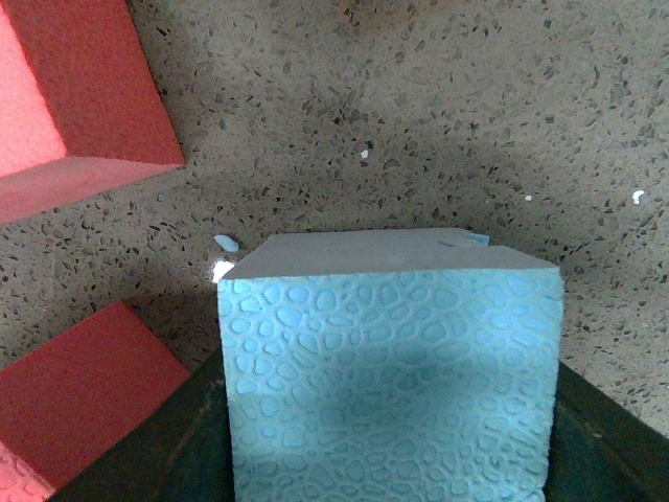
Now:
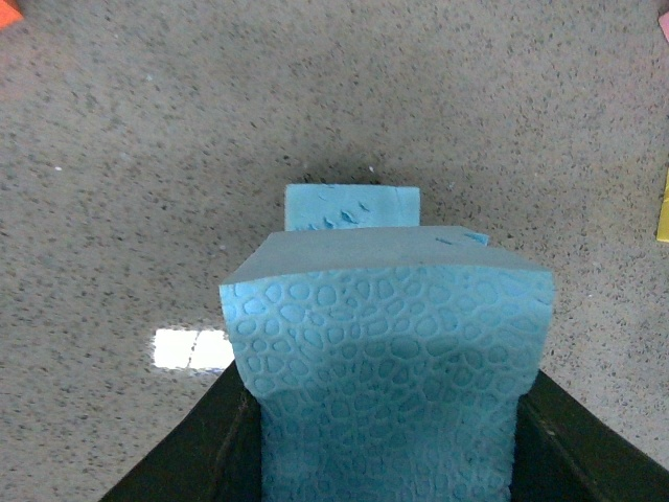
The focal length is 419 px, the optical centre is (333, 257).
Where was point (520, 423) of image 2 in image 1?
on the gripper
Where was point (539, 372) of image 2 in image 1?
on the gripper
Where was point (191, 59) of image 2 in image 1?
out of view
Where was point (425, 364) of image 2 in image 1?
moved
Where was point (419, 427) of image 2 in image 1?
moved
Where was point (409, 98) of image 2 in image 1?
out of view
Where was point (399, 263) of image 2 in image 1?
moved
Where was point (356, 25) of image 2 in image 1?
out of view
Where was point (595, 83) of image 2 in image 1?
out of view
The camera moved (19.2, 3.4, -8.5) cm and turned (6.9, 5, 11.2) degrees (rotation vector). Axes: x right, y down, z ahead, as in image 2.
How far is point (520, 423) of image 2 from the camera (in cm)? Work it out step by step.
Same point in image 1: it moves with the camera, so can't triangulate
Depth by eye ~ 7.0 cm
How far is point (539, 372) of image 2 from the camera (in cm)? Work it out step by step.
Same point in image 1: it moves with the camera, so can't triangulate
Depth by eye ~ 7.7 cm
